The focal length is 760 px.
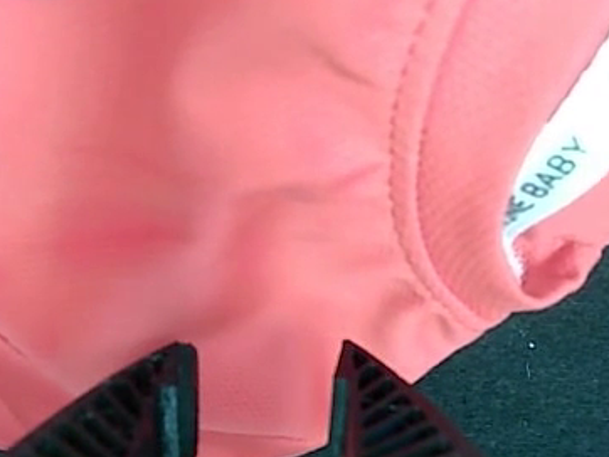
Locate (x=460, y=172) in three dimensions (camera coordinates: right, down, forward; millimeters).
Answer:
(24, -9, 123)

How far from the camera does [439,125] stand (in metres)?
0.119

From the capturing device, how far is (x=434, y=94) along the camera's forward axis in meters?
0.115

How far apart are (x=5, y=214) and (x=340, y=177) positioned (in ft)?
0.227

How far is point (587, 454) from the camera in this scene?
0.215 m

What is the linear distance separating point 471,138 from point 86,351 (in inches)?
3.63

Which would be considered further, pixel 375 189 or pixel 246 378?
pixel 246 378

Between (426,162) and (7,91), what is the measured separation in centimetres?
7.5

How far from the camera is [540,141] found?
0.118 meters

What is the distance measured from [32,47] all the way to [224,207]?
4.4 centimetres

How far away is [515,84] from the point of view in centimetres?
11.4

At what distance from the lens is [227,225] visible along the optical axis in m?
0.141

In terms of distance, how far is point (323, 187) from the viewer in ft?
0.424

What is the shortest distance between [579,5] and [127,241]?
3.47 inches

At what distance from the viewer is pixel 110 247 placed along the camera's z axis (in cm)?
15.0

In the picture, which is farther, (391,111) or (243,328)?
(243,328)

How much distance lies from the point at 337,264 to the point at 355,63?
0.148 feet

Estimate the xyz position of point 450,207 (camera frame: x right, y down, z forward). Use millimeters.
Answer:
(23, -3, 126)

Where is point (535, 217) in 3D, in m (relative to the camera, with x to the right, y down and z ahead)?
(0.036, -0.002, 0.127)

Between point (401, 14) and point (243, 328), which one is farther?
point (243, 328)

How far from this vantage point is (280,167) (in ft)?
0.418
